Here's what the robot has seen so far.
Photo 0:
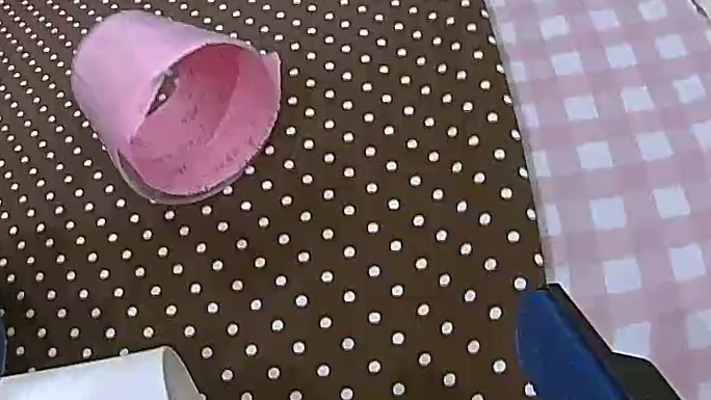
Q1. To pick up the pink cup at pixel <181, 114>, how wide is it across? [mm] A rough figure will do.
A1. 84 mm

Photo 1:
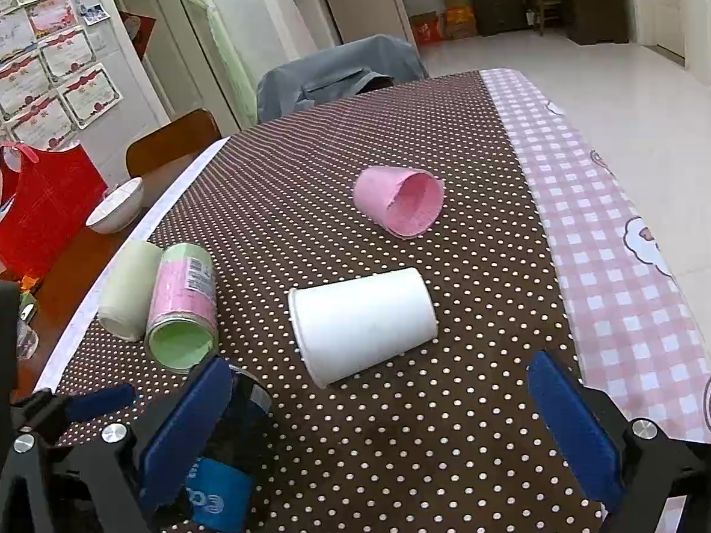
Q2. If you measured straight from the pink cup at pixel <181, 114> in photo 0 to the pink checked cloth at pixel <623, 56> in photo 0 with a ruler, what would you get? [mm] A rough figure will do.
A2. 178 mm

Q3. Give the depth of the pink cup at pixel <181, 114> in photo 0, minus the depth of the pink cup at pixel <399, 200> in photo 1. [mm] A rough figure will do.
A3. -103 mm

